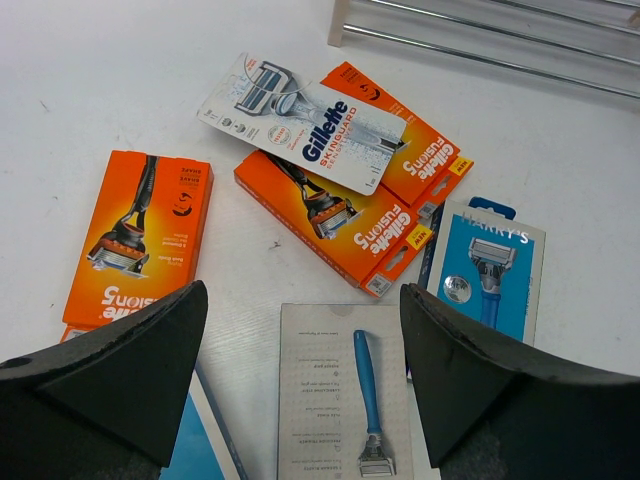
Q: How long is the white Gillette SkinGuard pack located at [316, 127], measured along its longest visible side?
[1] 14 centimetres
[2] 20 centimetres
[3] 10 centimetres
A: 2
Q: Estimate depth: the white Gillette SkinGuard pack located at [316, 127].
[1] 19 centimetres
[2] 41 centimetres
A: 2
